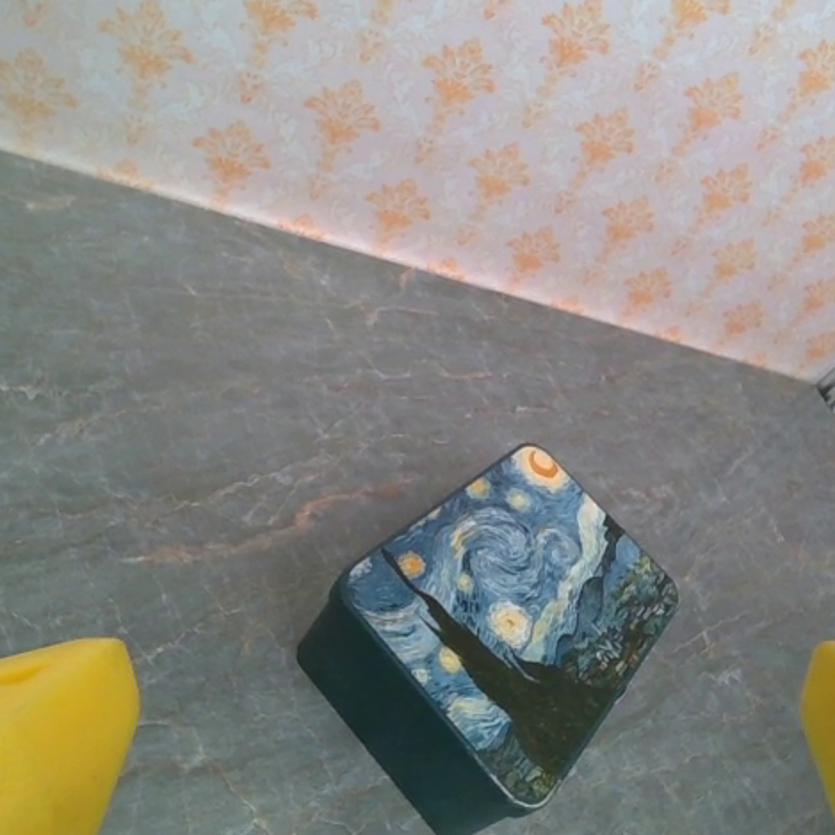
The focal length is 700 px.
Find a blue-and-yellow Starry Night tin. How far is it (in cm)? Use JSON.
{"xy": [497, 625], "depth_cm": 32.9}
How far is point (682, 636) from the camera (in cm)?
48.5
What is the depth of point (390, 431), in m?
0.49
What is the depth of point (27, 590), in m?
0.32
